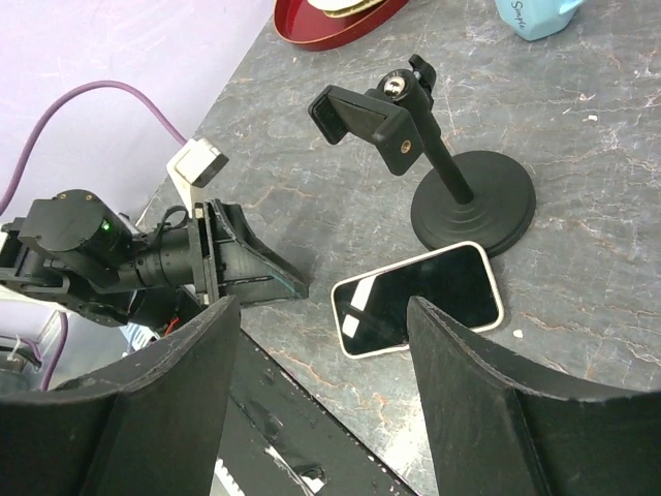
Before grasping the phone stand near (x=476, y=196), does the gripper need to go left? No.
How far ahead of the fingertips, along the gripper's axis, is the phone stand near (x=476, y=196)? Reply in plain English. 7.4 inches along the approach axis.
